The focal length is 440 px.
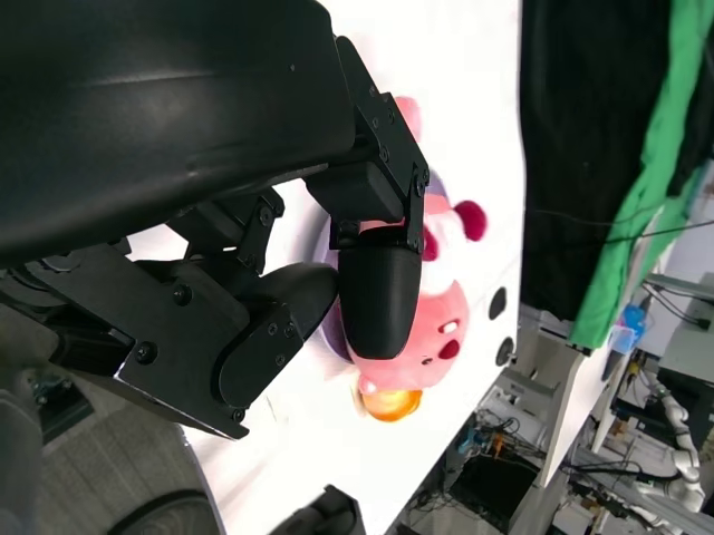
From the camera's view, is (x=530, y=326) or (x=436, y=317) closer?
(x=436, y=317)

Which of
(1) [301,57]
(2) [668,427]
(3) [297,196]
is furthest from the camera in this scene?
(2) [668,427]

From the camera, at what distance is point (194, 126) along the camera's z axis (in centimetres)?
6.7

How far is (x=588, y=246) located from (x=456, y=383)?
0.469 m

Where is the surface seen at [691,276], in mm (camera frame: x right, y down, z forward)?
(1516, 43, 2022)

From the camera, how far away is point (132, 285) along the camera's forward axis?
7.8 cm

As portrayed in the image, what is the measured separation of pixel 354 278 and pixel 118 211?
8.1cm

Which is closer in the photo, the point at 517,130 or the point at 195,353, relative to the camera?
the point at 195,353

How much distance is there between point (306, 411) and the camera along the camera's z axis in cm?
43.1

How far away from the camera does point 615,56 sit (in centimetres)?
75.2

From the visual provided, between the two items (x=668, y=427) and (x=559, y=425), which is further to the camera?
(x=668, y=427)

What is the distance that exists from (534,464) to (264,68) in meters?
2.907

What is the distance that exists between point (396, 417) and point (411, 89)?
13.24 inches

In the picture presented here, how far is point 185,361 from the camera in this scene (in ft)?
0.287

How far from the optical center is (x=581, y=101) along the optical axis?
809mm

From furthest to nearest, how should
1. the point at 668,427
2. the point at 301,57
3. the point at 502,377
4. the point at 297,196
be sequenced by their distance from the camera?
the point at 668,427 > the point at 502,377 > the point at 297,196 > the point at 301,57

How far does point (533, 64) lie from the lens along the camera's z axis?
32.97 inches

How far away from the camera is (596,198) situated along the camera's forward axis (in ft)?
2.889

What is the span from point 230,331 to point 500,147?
536mm

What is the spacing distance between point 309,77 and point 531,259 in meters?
1.035

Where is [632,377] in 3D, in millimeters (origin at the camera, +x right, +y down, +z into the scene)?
(1673, 684, 2727)

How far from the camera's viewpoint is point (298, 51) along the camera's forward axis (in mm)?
84

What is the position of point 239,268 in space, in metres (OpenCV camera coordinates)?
(-0.034, 0.000, 0.122)
